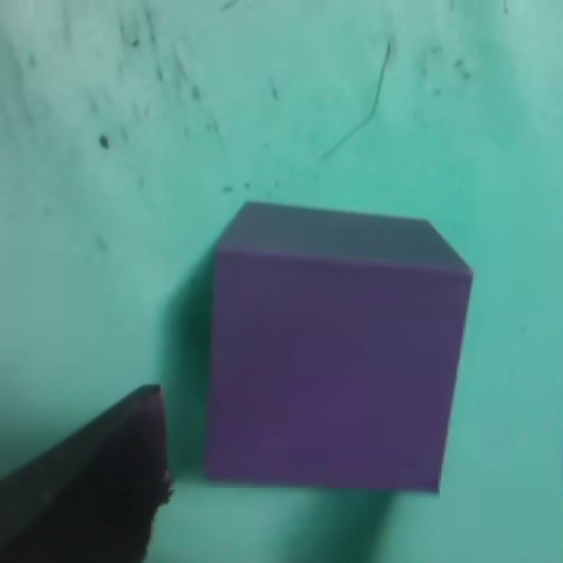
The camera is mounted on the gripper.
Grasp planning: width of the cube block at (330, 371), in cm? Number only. 5.4
